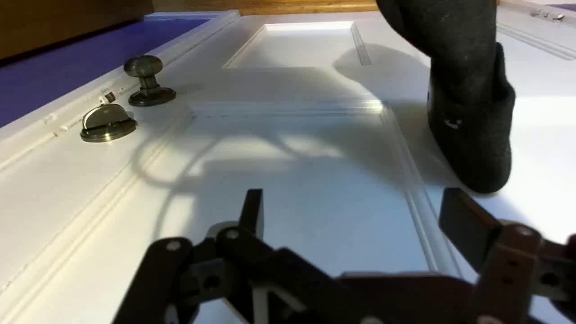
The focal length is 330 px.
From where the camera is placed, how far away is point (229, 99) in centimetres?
48.3

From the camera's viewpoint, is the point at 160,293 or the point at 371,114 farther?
the point at 371,114

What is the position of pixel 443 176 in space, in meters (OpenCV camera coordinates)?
(0.141, 0.012, 0.304)

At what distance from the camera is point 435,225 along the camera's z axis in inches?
10.05

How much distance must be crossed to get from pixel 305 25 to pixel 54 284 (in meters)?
1.033

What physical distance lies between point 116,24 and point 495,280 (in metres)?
1.277

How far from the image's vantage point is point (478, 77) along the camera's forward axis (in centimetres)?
25.0

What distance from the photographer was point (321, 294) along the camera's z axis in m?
0.080

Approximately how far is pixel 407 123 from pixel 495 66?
0.147 meters

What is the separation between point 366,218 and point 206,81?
0.402 meters

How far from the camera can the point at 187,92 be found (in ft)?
1.703

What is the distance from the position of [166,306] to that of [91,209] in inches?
9.62

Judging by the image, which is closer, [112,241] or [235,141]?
[112,241]

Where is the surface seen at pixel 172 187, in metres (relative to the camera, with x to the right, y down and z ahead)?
(-0.117, 0.024, 0.326)

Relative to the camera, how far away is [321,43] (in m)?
0.866

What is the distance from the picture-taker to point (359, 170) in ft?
1.116

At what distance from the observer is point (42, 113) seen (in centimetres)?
41.5

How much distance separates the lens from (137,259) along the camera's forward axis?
24.7 centimetres

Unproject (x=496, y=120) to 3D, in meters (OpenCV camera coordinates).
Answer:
(0.148, -0.031, 0.239)

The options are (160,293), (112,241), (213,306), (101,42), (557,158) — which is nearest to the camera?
(160,293)

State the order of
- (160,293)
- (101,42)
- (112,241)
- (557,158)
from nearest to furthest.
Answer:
1. (160,293)
2. (112,241)
3. (557,158)
4. (101,42)

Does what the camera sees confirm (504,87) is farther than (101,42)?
No
